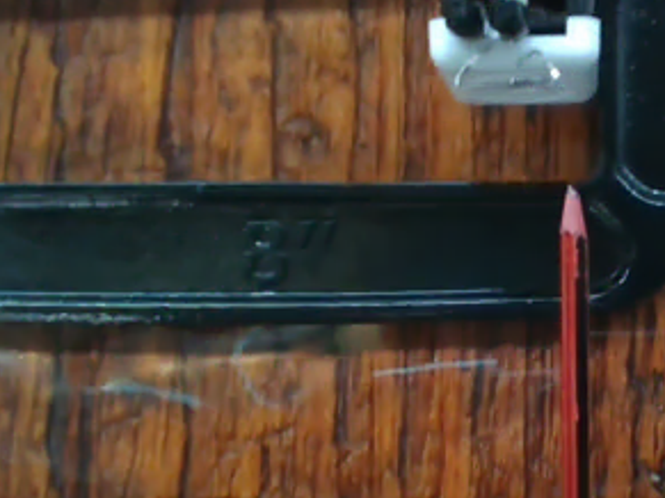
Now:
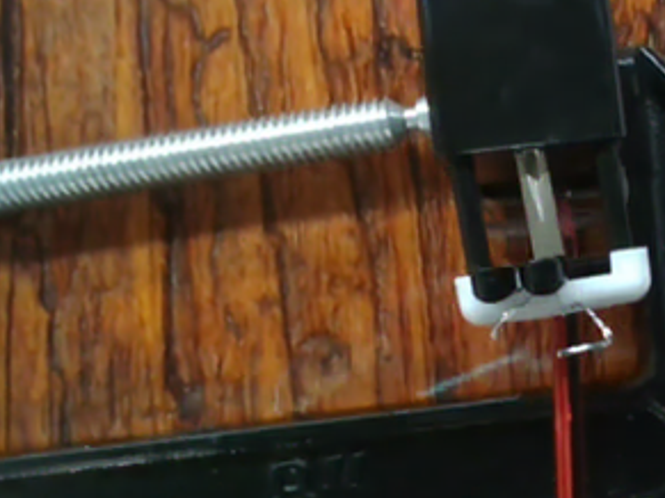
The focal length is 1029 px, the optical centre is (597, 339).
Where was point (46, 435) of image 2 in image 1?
[41, 178]
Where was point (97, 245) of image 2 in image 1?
[110, 12]
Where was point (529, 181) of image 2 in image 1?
out of view
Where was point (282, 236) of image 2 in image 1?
[279, 24]
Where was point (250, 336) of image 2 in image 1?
[240, 111]
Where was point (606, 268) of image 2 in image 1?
[562, 30]
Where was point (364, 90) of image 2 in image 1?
out of view
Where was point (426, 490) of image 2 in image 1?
[385, 261]
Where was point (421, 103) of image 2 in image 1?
out of view
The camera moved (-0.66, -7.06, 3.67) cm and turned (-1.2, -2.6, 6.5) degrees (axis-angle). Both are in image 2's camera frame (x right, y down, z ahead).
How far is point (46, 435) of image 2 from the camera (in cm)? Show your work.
Match in image 1: (41, 178)
Lens distortion: small
Without the rotation = (41, 178) rotated by (1.2, 2.6, -6.5) degrees = (83, 220)
Parallax in y = 220 − 435 = -215 px
Pixels from centre = 220 − 339 = -119 px
Depth = (focal length × move down − pixels from centre × move ahead) ÷ parallax = (1029 × (-7.06) − (-119) × 3.67) ÷ (-215) = (-7264.74 − (-436.73)) ÷ (-215) = -6828.01 ÷ (-215) = 31.8 cm
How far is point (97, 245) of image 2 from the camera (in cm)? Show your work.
Match in image 1: (110, 12)
Lens distortion: small
Without the rotation = (110, 12) rotated by (1.2, 2.6, -6.5) degrees = (129, 49)
Parallax in y = 49 − 245 = -196 px
Pixels from centre = 49 − 339 = -290 px
Depth = (focal length × move down − pixels from centre × move ahead) ÷ parallax = (1029 × (-7.06) − (-290) × 3.67) ÷ (-196) = (-7264.74 − (-1064.3)) ÷ (-196) = -6200.44 ÷ (-196) = 31.6 cm
